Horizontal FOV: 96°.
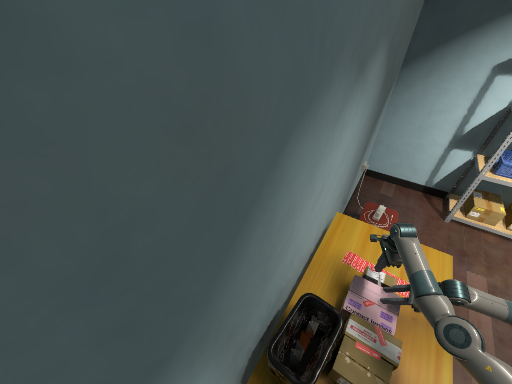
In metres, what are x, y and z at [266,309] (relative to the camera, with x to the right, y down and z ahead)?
(0.038, 0.429, 0.846)

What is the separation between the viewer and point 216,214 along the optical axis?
33.0cm

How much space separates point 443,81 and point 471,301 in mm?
2238

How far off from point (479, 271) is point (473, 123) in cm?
137.2

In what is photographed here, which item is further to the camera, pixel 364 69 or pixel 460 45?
pixel 460 45

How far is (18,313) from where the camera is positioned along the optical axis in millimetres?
159

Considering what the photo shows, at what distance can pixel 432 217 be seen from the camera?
2514 mm

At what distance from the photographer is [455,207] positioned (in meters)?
2.328

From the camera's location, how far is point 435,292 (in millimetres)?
705

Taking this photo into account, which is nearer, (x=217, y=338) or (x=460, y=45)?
(x=217, y=338)

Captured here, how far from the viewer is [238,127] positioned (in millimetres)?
302

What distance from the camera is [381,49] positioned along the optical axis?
100.8cm

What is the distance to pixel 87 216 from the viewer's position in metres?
0.176

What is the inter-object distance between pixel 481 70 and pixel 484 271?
5.720ft

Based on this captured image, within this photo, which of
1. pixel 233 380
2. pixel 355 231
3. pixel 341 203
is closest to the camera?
pixel 233 380

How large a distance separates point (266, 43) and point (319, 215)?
0.952m

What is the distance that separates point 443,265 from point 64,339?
157.6cm

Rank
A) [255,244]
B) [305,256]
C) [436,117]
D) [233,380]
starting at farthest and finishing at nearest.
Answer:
[436,117], [305,256], [233,380], [255,244]

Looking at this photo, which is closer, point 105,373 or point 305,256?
point 105,373

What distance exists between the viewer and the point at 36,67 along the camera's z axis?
125 mm

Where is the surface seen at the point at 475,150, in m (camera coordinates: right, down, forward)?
(2.206, -0.417, 2.329)

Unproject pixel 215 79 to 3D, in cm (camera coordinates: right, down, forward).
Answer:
(-4.2, -11.6, 23.8)

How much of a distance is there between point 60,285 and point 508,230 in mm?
3319
